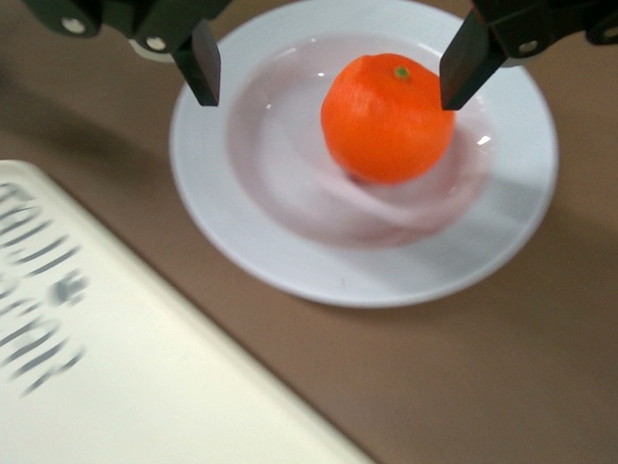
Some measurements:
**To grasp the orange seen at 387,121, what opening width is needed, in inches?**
2.7 in

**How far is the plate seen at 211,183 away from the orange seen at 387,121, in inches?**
3.9 in

